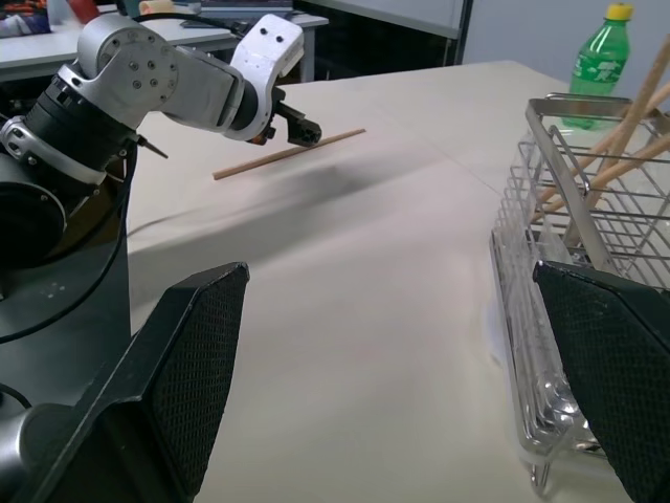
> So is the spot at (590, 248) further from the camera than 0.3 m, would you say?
No
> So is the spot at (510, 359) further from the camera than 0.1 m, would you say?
Yes
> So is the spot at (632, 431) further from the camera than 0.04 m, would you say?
Yes
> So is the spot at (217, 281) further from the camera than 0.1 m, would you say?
No
